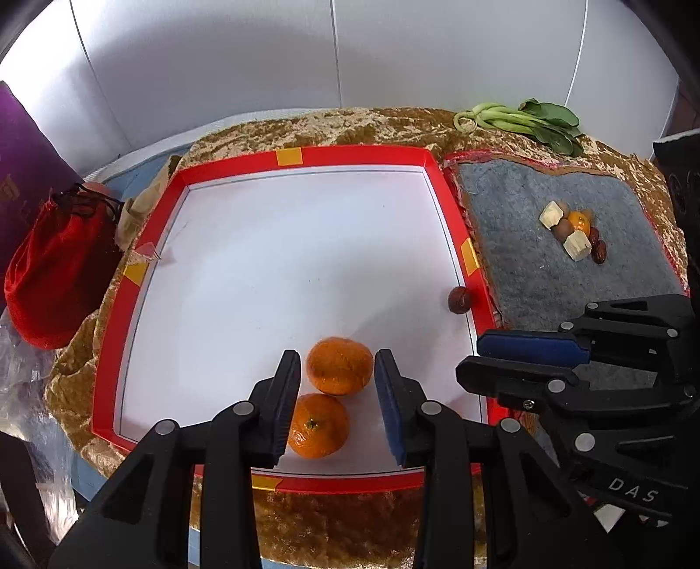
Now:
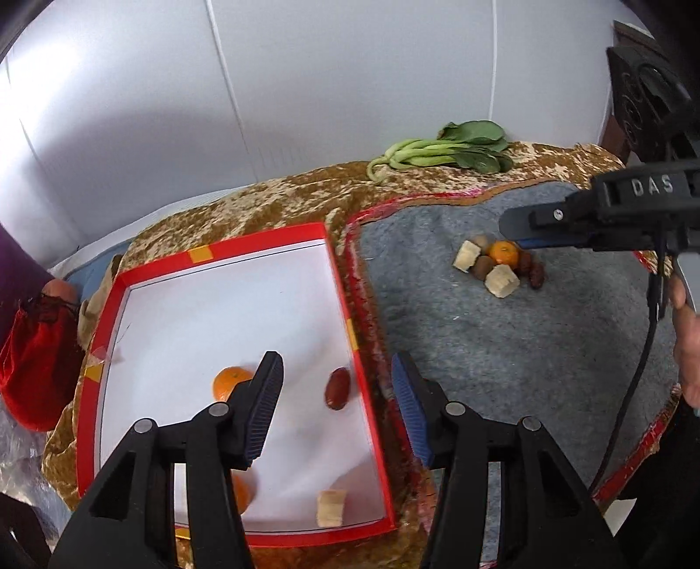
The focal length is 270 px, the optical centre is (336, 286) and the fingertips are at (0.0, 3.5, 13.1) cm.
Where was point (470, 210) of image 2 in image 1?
[550, 178]
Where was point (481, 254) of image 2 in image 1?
[563, 216]
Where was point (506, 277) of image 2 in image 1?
[583, 242]
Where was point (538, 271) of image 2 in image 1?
[602, 248]
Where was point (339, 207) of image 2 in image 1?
[436, 143]
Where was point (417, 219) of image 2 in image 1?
[509, 172]
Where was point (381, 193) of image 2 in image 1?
[473, 142]
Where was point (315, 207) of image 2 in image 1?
[411, 138]
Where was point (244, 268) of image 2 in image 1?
[334, 180]
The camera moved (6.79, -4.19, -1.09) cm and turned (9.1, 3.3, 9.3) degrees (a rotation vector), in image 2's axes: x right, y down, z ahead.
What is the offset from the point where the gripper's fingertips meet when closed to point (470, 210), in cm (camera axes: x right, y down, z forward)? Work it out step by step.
Same point in image 1: (550, 178)
Lens distortion: too large to triangulate
Estimated depth ≈ 27.1 cm
Right of the camera ≈ 15.2 cm
Down from the camera ≈ -8.6 cm
From the fingertips = (right, down, depth) − fingertips = (15.2, -8.6, 27.1) − (0.0, 3.5, 13.1) = (15.2, -12.1, 14.0) cm
Between the fingers? no
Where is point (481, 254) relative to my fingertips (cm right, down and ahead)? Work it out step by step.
Same point in image 1: (563, 216)
Lens distortion: too large to triangulate
Estimated depth ≈ 23.1 cm
Right of the camera ≈ 13.8 cm
Down from the camera ≈ -3.1 cm
From the fingertips = (right, down, depth) − fingertips = (13.8, -3.1, 23.1) − (0.0, 3.5, 13.1) = (13.8, -6.6, 10.0) cm
Between the fingers? no
